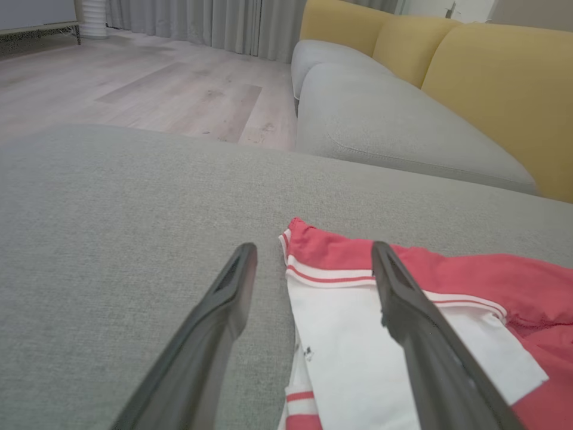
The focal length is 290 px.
[request] How far does the camera sit from the spot at 111,77? Roughly is fine. Tell me briefly.
[reply] The spot at 111,77 sits about 1.8 metres away.
[request] Distance of the spot at 339,285 from the lens? Roughly is fine. Tell me briefly.
[reply] Roughly 0.2 metres.
[request] Let me know how far beyond the spot at 73,398 the spot at 15,31 sits along the viewing direction. Roughly is fine. Tell me briefly.
[reply] The spot at 15,31 sits 1.6 metres further back.
[request] how far away is the spot at 227,57 from the camera in this shot
Roughly is fine. Tell me briefly.
[reply] I'd estimate 3.0 metres.
[request] From the spot at 254,23, how far is the spot at 339,285? Roughly is fine. Tell me briefly.
[reply] Somewhere around 3.7 metres.
[request] I need to know which of the spot at 345,371 and the spot at 254,23 is farther from the camera. Tell me briefly.
[reply] I'd go with the spot at 254,23.
